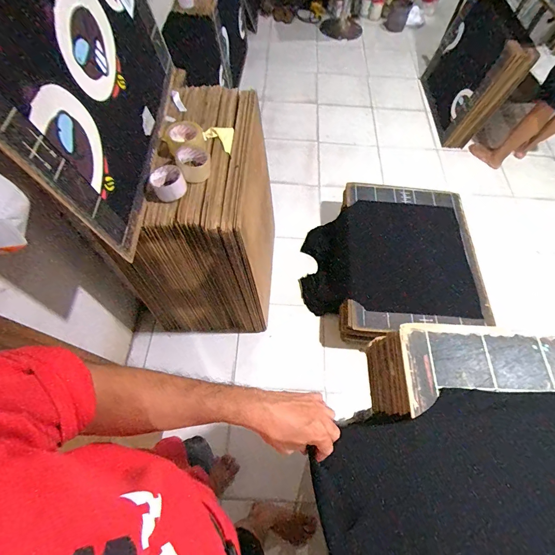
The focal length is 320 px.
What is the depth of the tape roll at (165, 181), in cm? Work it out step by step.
Edges: (159, 167), (177, 200)
Real span ≈ 10.1 cm
Apparent span = sqrt((177 - 159)^2 + (200 - 167)^2) = 38 px
Depth = focal length * real span / apparent span = 320 * 10.1 / 38 = 85.1 cm
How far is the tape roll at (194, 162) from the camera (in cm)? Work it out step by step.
Edges: (192, 145), (192, 183)
Real span ≈ 10.2 cm
Apparent span = 183 - 145 = 38 px
Depth = focal length * real span / apparent span = 320 * 10.2 / 38 = 85.9 cm
